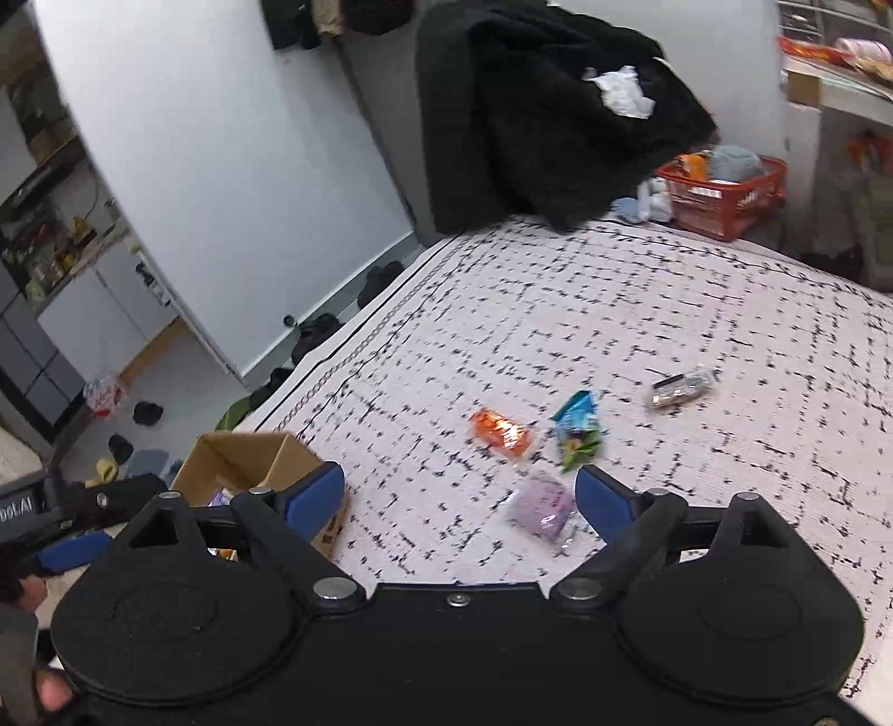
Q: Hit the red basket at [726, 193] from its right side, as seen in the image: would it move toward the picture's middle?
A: Yes.
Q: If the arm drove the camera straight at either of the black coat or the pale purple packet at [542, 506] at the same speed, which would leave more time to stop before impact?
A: The black coat.
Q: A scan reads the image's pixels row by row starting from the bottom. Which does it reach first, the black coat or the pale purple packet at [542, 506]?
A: The pale purple packet.
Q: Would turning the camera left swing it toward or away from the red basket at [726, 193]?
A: Away from.
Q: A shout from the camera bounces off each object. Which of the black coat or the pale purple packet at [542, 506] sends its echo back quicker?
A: The pale purple packet.
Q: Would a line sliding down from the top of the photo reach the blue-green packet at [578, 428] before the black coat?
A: No.
